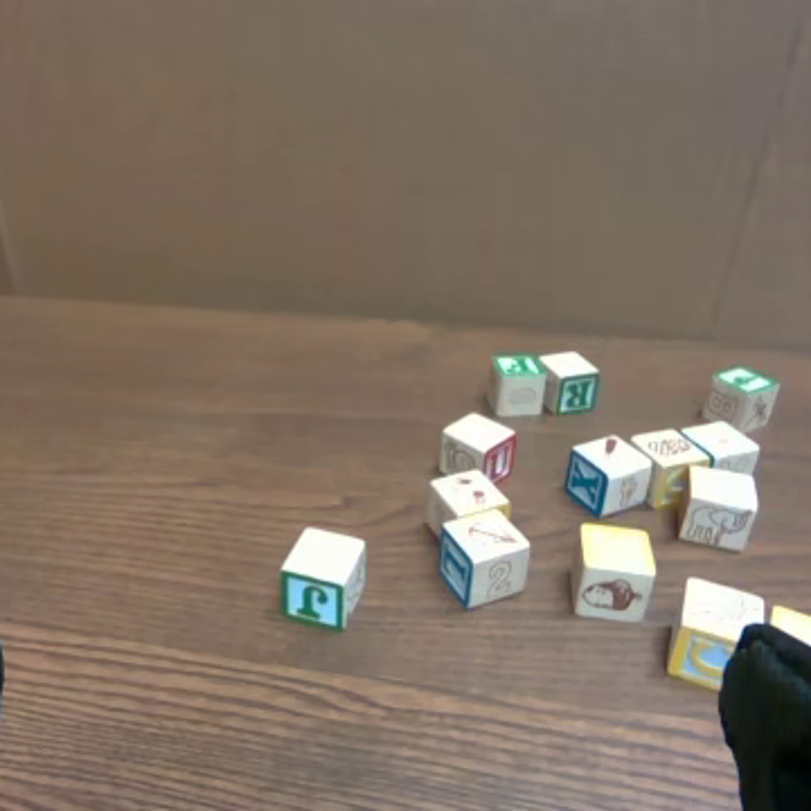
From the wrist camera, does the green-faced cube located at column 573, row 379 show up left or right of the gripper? right
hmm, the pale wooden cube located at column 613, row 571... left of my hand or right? right
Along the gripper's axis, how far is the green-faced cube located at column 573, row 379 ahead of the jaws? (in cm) 36.5
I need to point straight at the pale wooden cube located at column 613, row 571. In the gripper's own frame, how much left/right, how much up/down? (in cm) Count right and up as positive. [12.2, -13.1]
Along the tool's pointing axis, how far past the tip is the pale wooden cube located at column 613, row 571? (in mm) 182
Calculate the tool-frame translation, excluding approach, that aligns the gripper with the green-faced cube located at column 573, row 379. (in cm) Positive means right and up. [15.6, -12.1]
